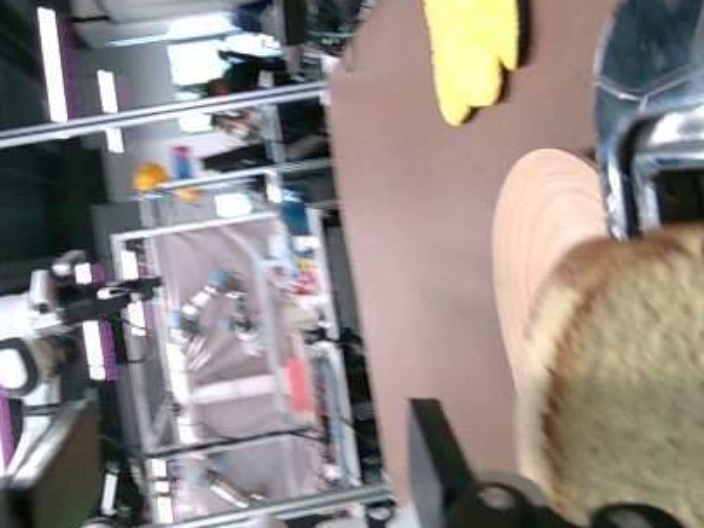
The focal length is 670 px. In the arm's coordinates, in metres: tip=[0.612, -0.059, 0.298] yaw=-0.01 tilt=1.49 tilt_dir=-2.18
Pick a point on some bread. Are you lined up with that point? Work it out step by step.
Bread: pixel (677, 390)
Where the gripper would land if lowered straight down: (584, 367)
Gap right in the image ≈ 0.010 m
Gap up in the image ≈ 0.008 m, ignoring height (the point only appears below the landing spot because of the viewpoint)
Image right, in the arm's axes = (cos(yaw), sin(yaw)) = (cos(-0.01), sin(-0.01)) = (1.000, -0.010)
Image up, in the arm's axes = (-sin(yaw), cos(yaw)) = (0.010, 1.000)
Move = gap right · image right + gap up · image up = 0.010 · (1.000, -0.010) + 0.008 · (0.010, 1.000) = (0.010, 0.008) m
Target = tip + move = (0.612, -0.059) + (0.010, 0.008) = (0.622, -0.051) m
Distance to move = √(0.010² + 0.008²) = 0.013 m
Lined up (within 0.02 m)? 0.013 < 0.02, so yes
